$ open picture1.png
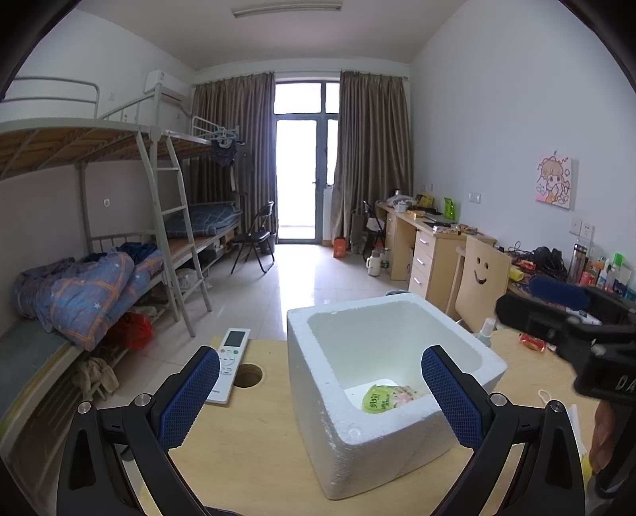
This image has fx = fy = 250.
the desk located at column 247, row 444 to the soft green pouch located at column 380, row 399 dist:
0.18 metres
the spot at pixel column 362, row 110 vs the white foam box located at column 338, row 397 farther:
the spot at pixel column 362, row 110
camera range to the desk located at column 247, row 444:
0.25 metres
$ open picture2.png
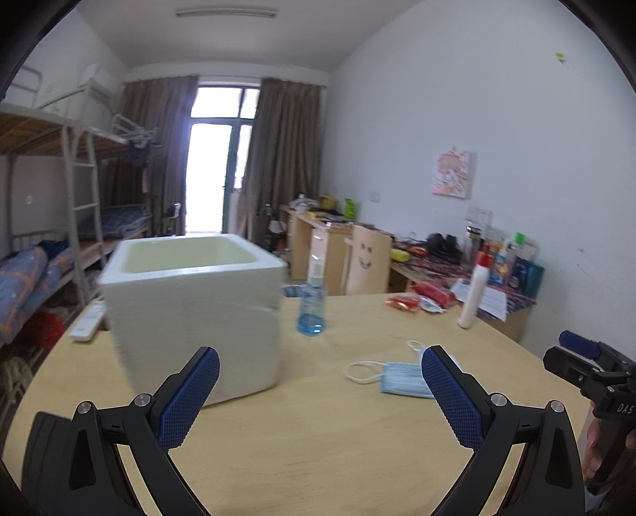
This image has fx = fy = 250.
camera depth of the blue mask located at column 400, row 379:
0.29 metres
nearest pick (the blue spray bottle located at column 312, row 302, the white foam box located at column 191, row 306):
the white foam box
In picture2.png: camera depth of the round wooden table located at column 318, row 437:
0.22 metres
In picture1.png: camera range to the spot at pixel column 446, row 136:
2.06 metres
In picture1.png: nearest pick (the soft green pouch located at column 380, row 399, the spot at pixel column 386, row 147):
the soft green pouch located at column 380, row 399
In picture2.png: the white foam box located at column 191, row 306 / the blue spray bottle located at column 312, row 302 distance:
0.23 metres
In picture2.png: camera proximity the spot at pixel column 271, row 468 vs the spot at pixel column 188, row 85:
the spot at pixel column 271, row 468
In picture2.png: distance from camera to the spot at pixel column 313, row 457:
0.19 metres
